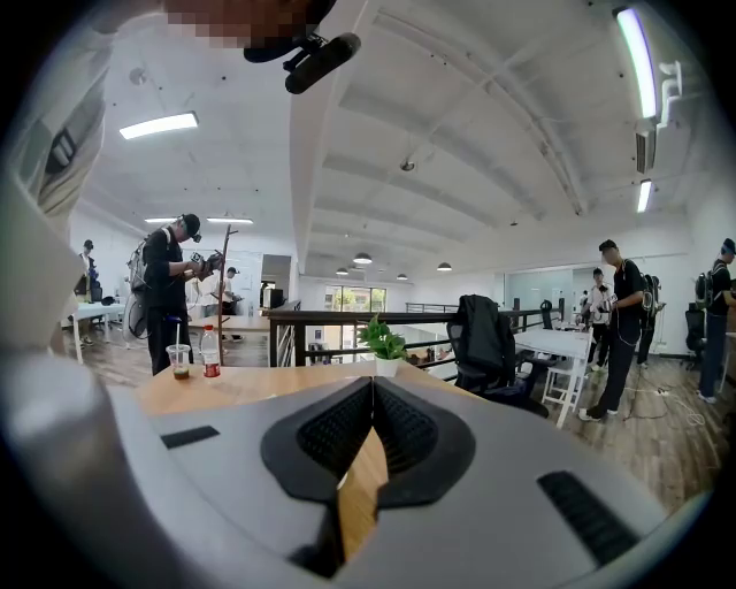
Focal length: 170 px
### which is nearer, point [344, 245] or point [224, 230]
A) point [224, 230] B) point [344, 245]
A

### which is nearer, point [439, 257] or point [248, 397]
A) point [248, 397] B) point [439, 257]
A

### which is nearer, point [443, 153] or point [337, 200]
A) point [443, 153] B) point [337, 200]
A

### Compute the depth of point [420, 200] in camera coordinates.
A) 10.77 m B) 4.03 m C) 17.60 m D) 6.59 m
B

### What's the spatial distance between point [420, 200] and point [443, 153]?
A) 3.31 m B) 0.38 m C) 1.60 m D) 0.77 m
C

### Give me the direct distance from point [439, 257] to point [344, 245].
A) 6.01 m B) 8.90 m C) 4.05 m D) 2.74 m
C

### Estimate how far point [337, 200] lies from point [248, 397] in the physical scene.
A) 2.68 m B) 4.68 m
B

